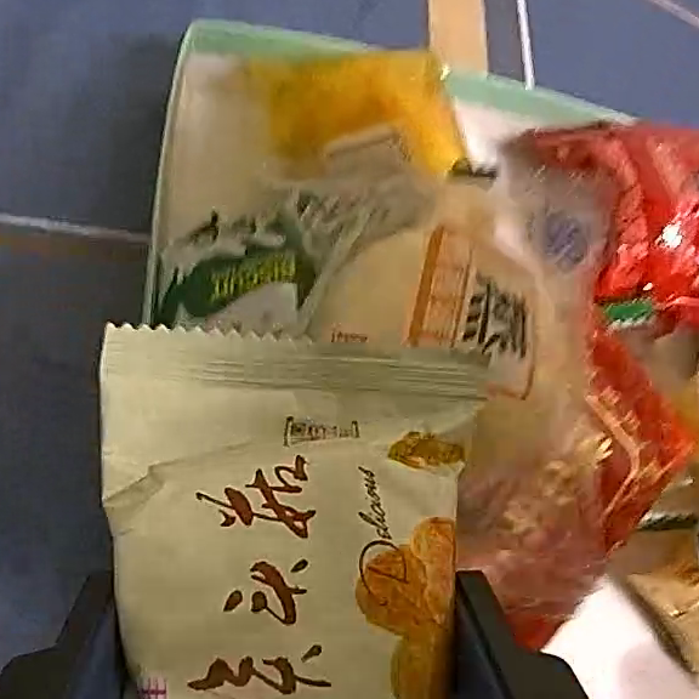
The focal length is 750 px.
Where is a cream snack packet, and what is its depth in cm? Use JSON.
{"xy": [279, 483], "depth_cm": 10.3}
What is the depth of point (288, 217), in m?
0.17
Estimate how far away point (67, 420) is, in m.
0.19
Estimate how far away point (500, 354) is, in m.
0.13
